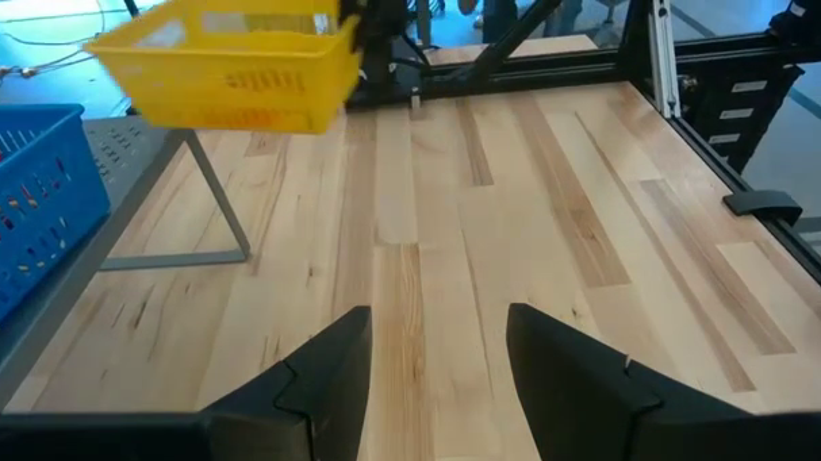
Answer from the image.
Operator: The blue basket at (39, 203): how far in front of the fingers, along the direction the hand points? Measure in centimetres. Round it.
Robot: approx. 10 cm
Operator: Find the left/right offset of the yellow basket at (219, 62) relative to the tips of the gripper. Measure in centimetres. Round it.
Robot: left by 12 cm
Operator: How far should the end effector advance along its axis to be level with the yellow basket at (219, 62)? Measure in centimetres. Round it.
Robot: approx. 18 cm
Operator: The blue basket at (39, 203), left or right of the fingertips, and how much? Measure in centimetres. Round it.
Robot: left by 18 cm
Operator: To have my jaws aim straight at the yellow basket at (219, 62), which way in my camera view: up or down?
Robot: up
